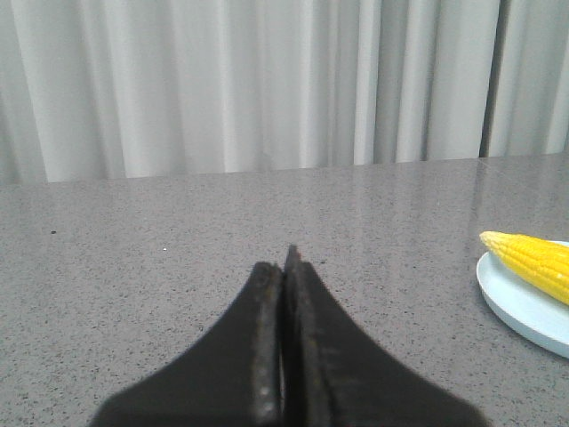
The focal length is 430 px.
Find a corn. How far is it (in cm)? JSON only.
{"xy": [540, 261], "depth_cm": 39.5}
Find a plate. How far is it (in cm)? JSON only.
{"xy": [528, 310], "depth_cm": 38.5}
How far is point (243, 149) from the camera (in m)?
0.783
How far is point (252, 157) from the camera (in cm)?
79.7
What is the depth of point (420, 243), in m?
0.518
